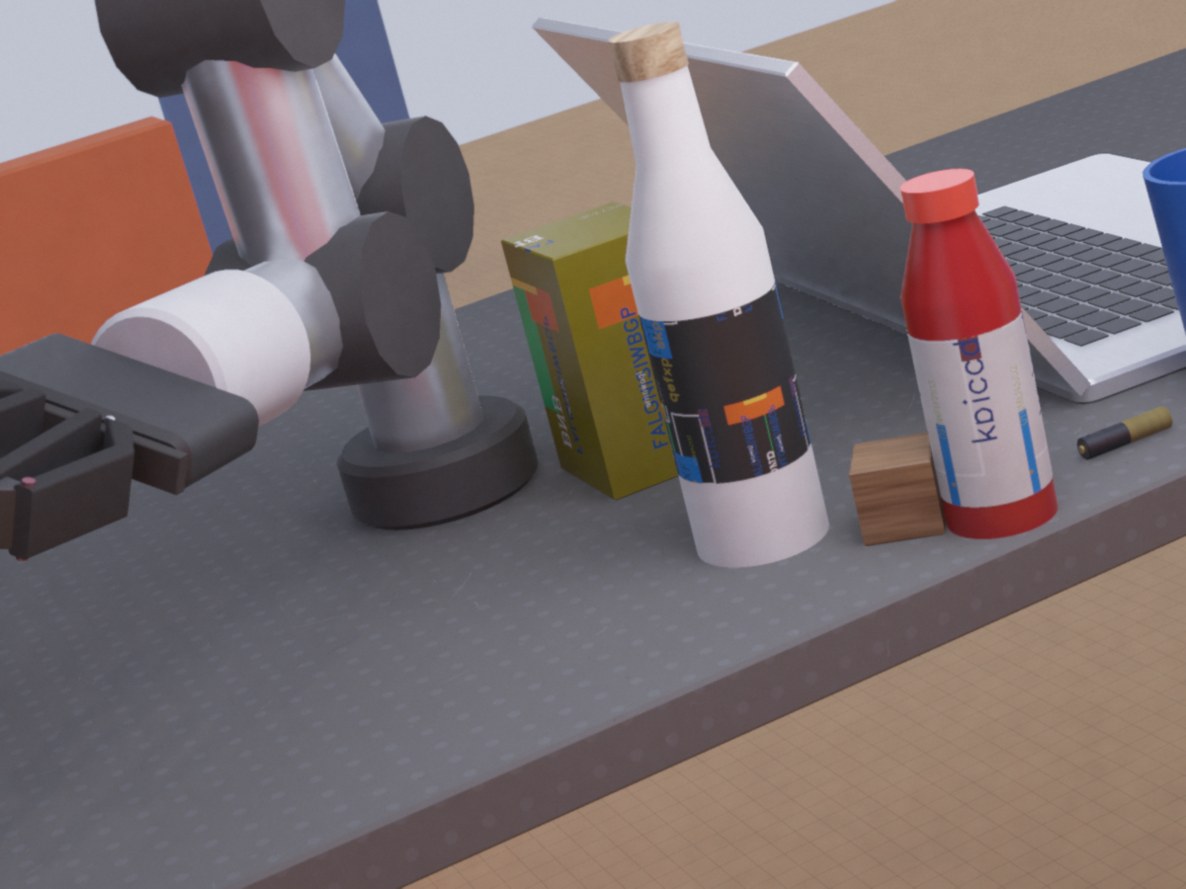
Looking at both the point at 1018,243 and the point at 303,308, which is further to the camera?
the point at 1018,243

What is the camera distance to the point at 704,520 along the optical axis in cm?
94.5

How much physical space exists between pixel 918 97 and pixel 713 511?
4106 millimetres

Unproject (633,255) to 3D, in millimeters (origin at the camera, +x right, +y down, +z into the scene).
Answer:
(17, -80, 913)

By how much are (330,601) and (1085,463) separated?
13.92 inches

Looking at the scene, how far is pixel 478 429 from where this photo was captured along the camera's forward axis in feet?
3.60

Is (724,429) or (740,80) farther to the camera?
(740,80)

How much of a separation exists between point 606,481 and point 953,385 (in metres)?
0.23

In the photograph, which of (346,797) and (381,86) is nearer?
(346,797)

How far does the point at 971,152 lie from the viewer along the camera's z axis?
152.9 centimetres

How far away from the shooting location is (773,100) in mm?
979

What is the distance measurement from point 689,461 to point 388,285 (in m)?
0.16

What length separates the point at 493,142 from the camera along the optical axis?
5631 mm

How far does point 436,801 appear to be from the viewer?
811 mm

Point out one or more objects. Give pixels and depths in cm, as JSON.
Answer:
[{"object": "block", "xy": [896, 490], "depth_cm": 91.9}, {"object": "battery", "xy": [1124, 433], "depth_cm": 96.0}]

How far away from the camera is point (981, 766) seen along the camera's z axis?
2.08m

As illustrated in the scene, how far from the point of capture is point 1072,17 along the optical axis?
532.8 centimetres

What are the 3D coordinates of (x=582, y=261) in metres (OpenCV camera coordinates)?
(-0.005, -0.086, 1.021)
